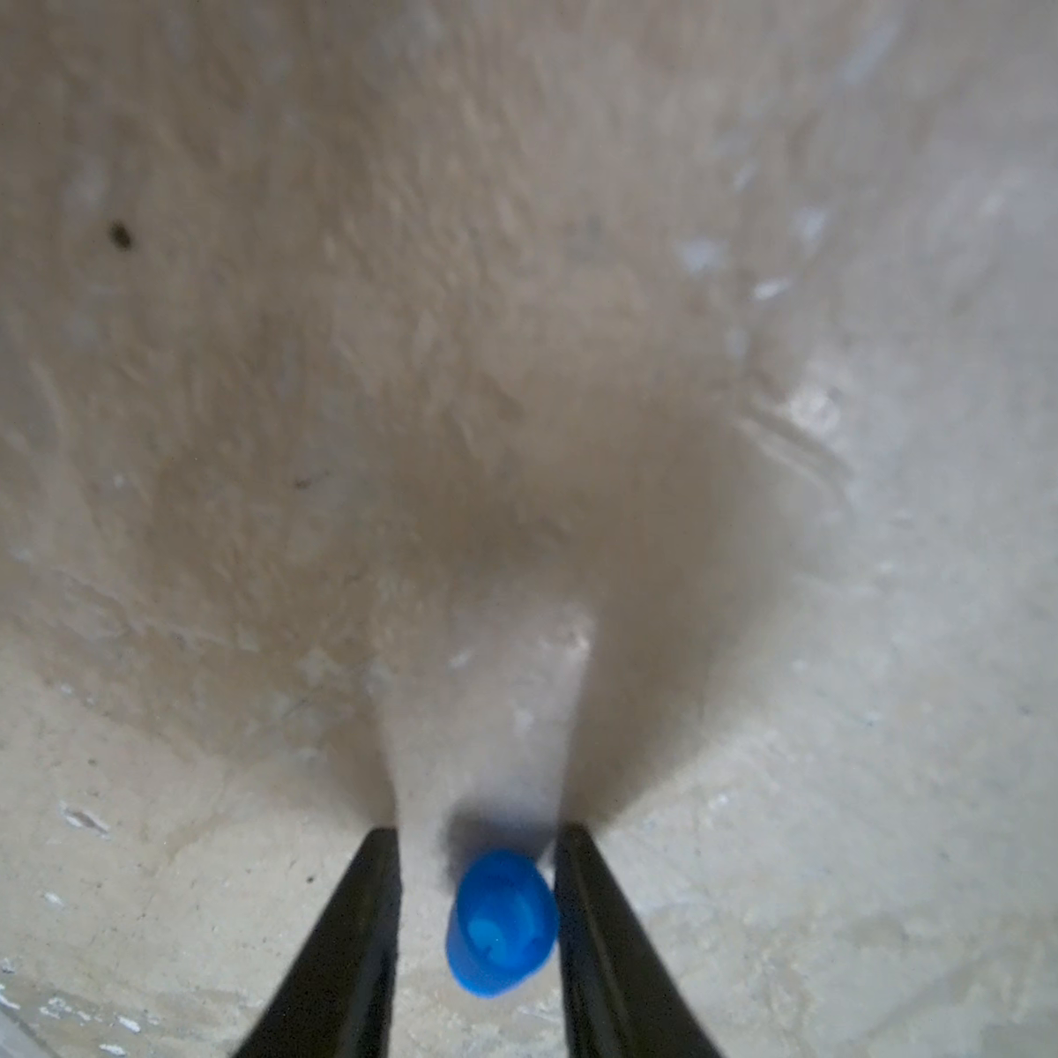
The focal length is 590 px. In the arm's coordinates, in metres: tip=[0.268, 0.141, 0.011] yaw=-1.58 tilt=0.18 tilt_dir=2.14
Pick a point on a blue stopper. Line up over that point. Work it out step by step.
Blue stopper: at (505, 920)
Spot straight below the gripper: (478, 865)
Gap right in the image ~ 0.005 m
Gap up in the image ~ -0.003 m
Image right, in the arm's axes = (cos(yaw), sin(yaw)) = (cos(-1.58), sin(-1.58)) = (-0.009, -1.000)
Image up, in the arm's axes = (-sin(yaw), cos(yaw)) = (1.000, -0.009)
Move = gap right * image right + gap up * image up = 0.005 * (-0.009, -1.000) + (-0.003) * (1.000, -0.009) = (-0.003, -0.005) m
Target = tip + move = (0.268, 0.141) + (-0.003, -0.005) = (0.265, 0.136) m
Length of the move = sqrt((-0.003)**2 + (-0.005)**2) = 0.006 m
Lined up before moving (within 0.02 m)? 0.006 < 0.02, so yes
